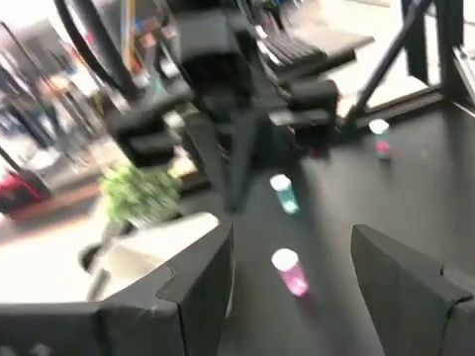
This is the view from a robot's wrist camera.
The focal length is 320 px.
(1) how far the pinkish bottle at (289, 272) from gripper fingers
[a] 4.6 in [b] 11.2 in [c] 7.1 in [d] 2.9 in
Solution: [b] 11.2 in
